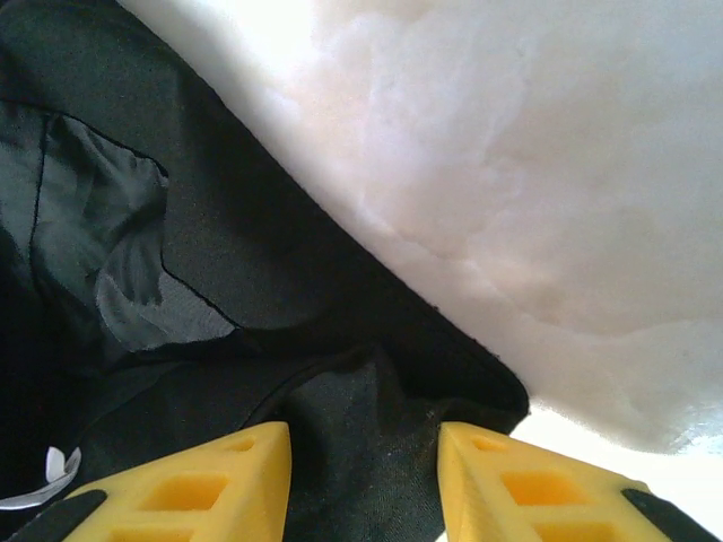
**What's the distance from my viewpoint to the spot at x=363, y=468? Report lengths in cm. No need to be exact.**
about 9 cm

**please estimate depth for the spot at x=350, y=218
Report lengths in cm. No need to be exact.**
about 11 cm

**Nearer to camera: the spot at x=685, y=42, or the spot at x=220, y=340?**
the spot at x=685, y=42

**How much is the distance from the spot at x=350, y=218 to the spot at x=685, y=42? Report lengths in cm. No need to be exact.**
about 7 cm

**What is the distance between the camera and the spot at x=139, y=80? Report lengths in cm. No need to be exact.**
about 11 cm

